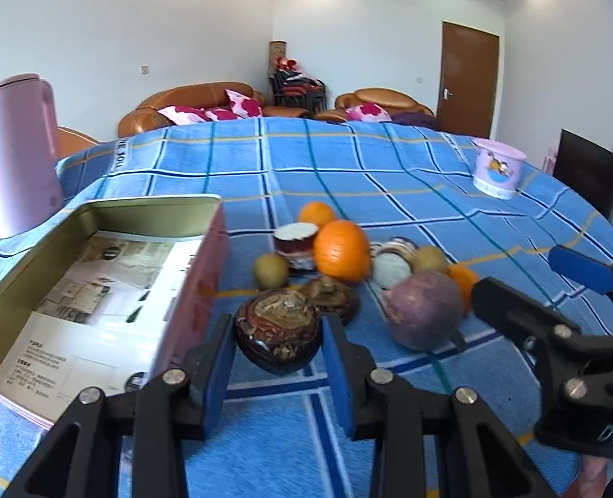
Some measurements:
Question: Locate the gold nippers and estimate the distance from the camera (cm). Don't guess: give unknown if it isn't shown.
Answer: unknown

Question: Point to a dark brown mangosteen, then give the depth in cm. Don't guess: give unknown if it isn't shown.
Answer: (279, 332), 11 centimetres

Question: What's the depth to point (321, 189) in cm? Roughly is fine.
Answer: 36 centimetres

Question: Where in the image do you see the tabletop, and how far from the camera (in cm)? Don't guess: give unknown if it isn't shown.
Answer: (381, 172), 43 centimetres

